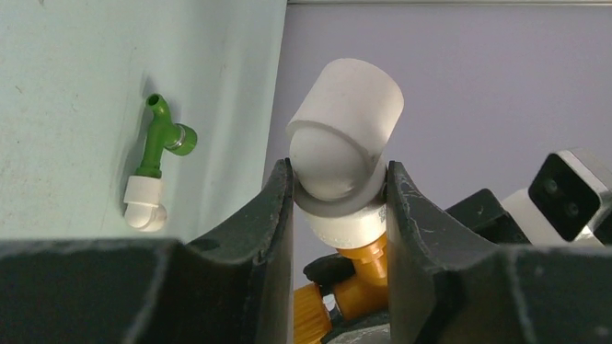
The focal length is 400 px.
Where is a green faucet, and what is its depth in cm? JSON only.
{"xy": [172, 136], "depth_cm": 47.0}
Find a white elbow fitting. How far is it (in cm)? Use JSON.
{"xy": [144, 211], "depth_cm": 42.4}
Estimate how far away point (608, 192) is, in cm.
20.6
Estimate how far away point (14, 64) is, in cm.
30.9
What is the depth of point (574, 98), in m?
0.89
